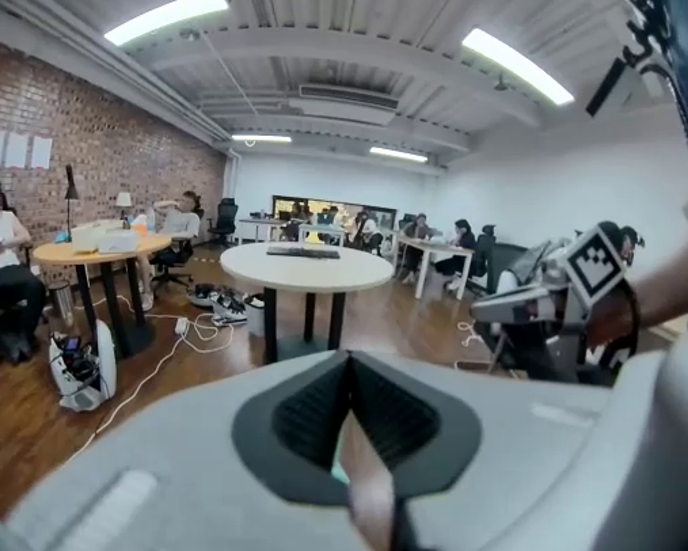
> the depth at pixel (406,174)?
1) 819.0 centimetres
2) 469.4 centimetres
2
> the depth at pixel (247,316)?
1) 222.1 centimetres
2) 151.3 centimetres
2
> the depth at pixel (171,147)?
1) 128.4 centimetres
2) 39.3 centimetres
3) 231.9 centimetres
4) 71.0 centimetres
3
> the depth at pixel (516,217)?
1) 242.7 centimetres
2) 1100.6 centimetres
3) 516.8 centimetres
1
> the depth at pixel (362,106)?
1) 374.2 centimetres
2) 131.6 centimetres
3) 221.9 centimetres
3
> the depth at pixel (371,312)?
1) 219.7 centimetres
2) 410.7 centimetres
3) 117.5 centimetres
1
